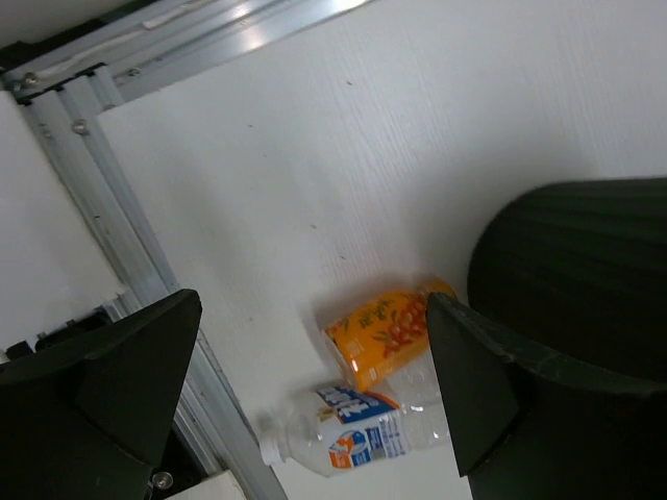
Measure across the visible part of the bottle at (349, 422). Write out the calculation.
True span ≈ 7.0 cm
Opposite edges: (339, 386), (362, 465)
Span in pixels = √((362 - 339)² + (465 - 386)²) = 82 px
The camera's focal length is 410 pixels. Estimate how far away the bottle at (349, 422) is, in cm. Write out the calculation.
Distance from the camera = focal length · true span / span in pixels = 410 · 7.0 / 82 = 35.0 cm
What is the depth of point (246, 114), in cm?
34.7
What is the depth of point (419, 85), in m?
0.353
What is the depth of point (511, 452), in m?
0.081
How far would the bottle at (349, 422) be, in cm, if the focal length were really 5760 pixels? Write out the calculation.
Distance from the camera = focal length · true span / span in pixels = 5760 · 7.0 / 82 = 491.7 cm
